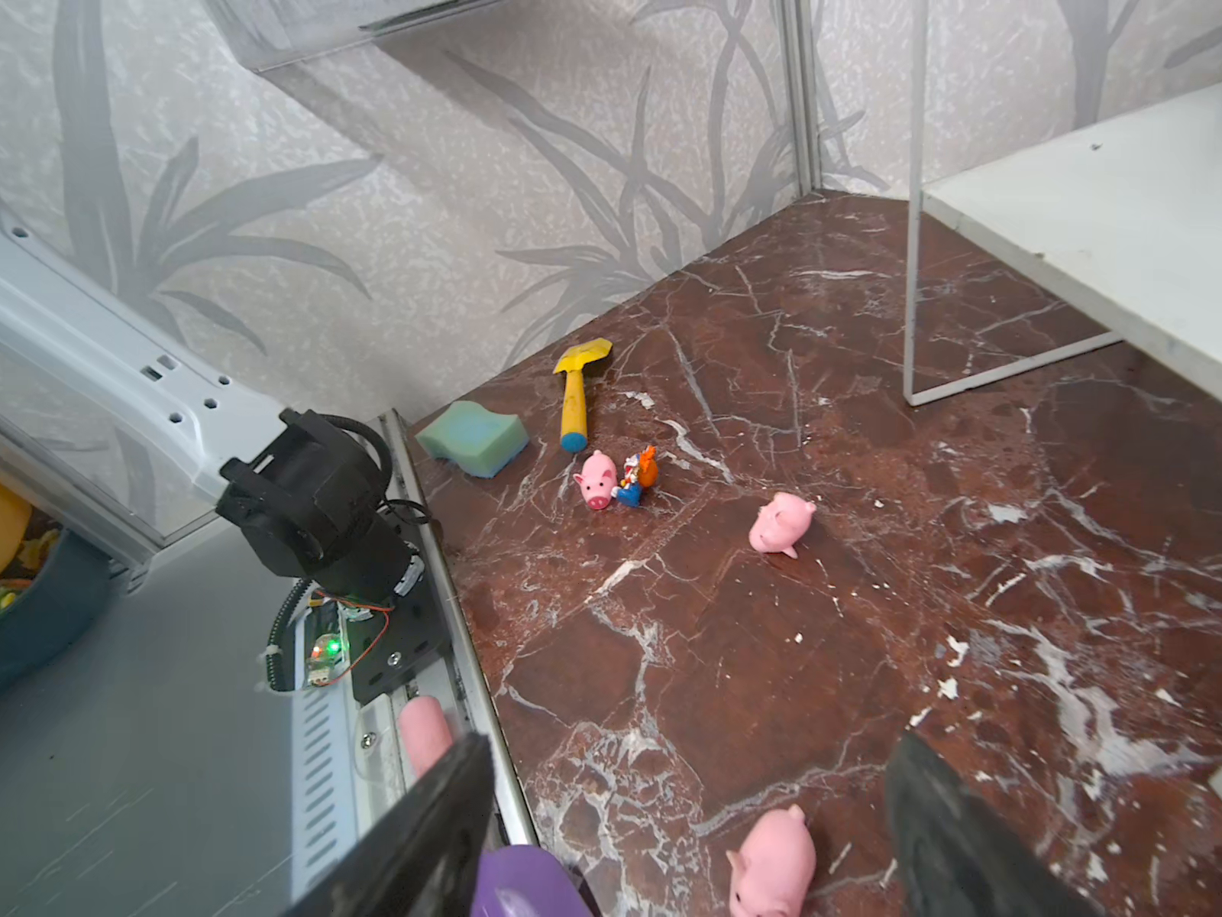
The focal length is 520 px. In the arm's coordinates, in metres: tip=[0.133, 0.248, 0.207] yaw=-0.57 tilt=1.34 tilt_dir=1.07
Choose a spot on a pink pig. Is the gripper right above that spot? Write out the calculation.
Pink pig: pixel (774, 861)
Going straight down, the gripper lands: below the image
Error right in the image ≈ -0.007 m
Error up in the image ≈ 0.025 m
Image right, in the arm's axes = (cos(yaw), sin(yaw)) = (cos(-0.57), sin(-0.57)) = (0.842, -0.540)
Image up, in the arm's axes = (-sin(yaw), cos(yaw)) = (0.540, 0.842)
Move = error right × image right + error up × image up = -0.007 × (0.842, -0.540) + 0.025 × (0.540, 0.842) = (0.008, 0.025) m
New position = tip + move = (0.133, 0.248) + (0.008, 0.025) = (0.141, 0.273) m
Length of the move = √(0.008² + 0.025²) = 0.026 m
Lined up (within 0.02 m)? 0.026 ≥ 0.02, so no
